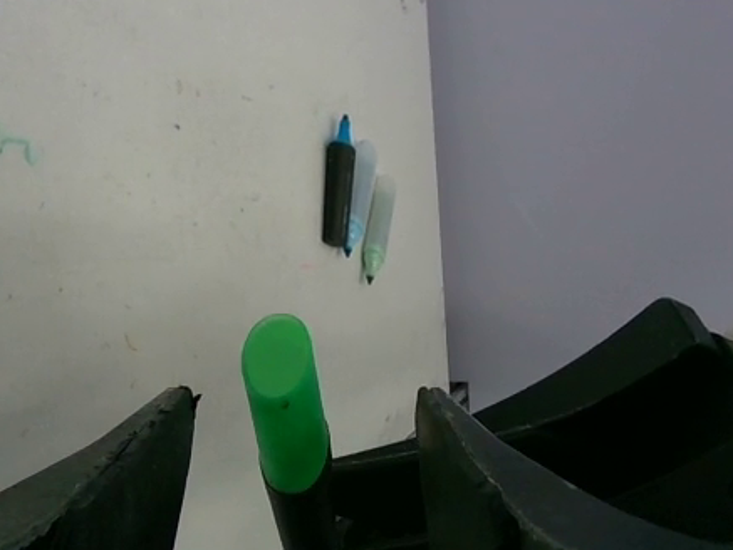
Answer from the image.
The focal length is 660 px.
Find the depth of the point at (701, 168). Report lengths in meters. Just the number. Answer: 0.688
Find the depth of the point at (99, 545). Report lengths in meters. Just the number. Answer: 0.082
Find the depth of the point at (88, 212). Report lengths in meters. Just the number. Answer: 0.264
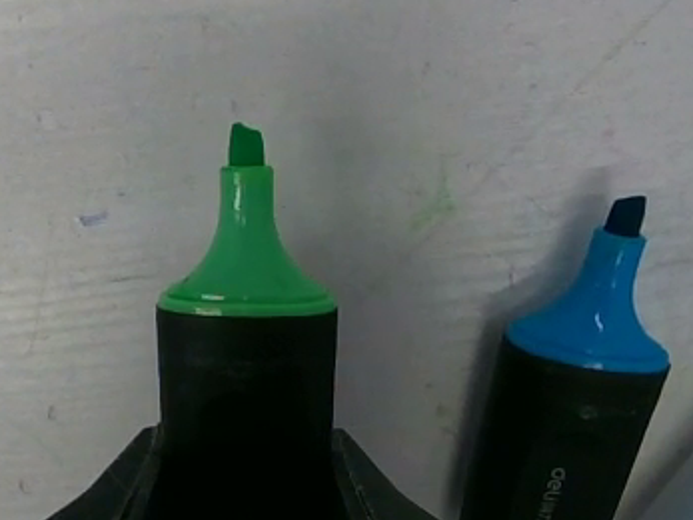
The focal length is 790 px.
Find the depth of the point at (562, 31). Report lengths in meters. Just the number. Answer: 0.131
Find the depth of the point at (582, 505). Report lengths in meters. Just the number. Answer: 0.140
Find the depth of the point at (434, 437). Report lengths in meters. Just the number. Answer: 0.152
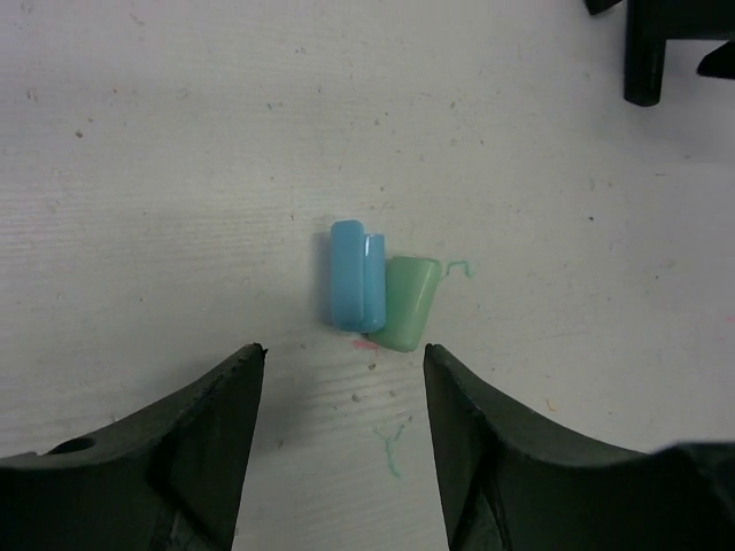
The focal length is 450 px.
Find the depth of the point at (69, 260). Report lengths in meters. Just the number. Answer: 0.154
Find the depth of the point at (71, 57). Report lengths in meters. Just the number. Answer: 0.157
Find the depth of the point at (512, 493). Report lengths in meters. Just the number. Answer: 0.064
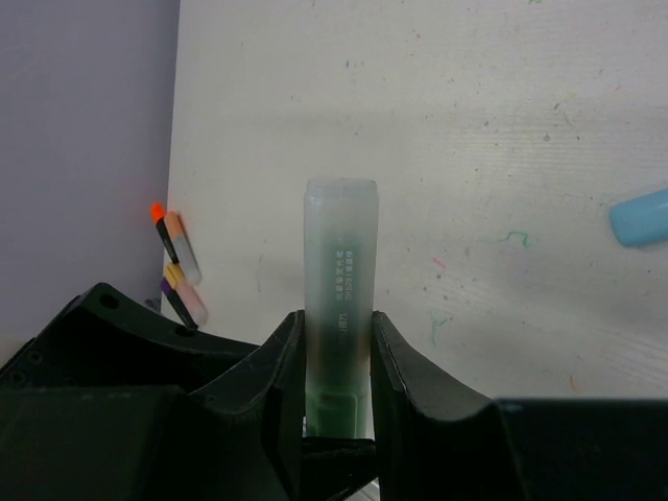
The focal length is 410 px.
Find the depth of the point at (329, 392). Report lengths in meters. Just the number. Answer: 0.142
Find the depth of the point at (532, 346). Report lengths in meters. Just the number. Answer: 0.258
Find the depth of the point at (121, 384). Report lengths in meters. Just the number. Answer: 0.163
